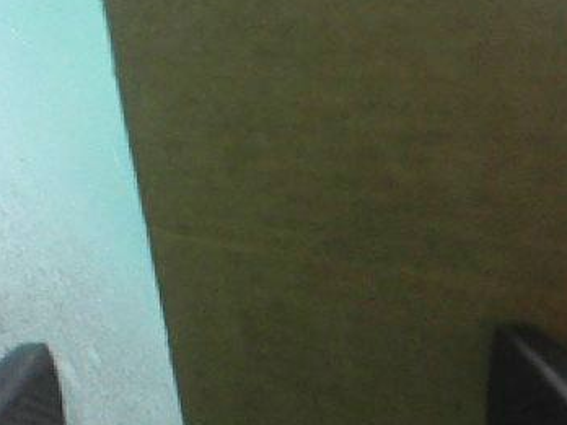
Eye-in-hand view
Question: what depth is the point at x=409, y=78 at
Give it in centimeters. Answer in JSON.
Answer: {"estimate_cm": 12.1}

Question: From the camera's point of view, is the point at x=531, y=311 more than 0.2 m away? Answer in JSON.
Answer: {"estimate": false}

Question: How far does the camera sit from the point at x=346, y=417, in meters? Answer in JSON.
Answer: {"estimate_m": 0.150}

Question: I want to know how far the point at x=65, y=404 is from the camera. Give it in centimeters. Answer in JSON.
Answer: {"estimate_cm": 38.8}

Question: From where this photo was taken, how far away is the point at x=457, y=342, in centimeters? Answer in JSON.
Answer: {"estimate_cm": 13.0}

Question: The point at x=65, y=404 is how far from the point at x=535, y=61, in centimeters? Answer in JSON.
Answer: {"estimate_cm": 33.1}

